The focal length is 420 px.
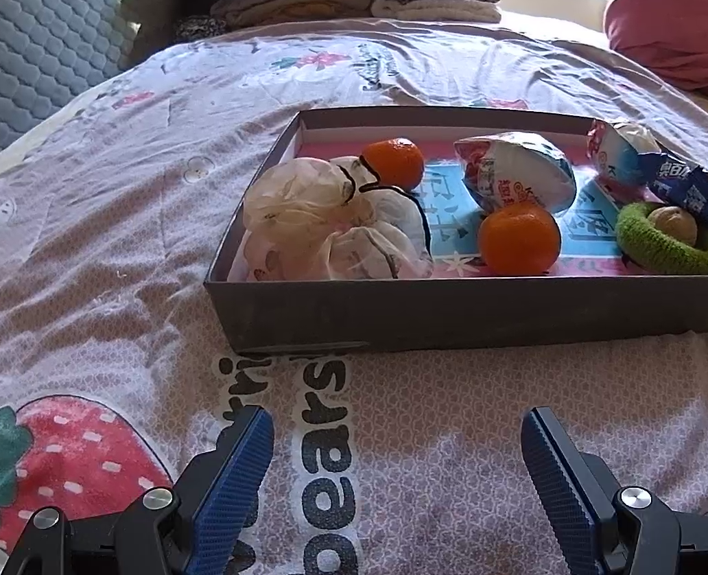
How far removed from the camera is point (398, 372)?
15.9 cm

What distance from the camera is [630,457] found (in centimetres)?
11.5

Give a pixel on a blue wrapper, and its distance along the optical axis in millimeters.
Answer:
[689,195], 178 millimeters

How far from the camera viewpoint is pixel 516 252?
17.5cm

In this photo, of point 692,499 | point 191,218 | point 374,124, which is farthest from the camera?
point 374,124

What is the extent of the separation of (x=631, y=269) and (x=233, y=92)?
0.458 meters

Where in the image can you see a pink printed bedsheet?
[65, 277]

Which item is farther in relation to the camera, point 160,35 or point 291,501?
point 160,35

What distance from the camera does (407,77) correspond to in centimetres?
47.3

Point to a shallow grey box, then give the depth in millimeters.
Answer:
(477, 311), 155 millimeters

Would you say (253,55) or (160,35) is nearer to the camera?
(253,55)

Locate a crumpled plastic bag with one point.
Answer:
(325, 222)

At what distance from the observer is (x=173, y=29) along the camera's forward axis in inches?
40.13

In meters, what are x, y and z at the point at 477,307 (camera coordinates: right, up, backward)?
(0.046, -0.007, -0.154)

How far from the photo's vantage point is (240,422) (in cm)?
10.5

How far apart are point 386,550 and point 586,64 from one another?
2.306 ft

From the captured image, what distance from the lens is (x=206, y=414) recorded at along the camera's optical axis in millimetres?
142

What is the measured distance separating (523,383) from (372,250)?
0.080m

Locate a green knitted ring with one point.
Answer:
(668,250)

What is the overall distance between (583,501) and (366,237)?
5.20 inches

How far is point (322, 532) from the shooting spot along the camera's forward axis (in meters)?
0.112

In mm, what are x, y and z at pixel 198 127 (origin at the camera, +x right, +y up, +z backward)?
(-159, 160, -385)
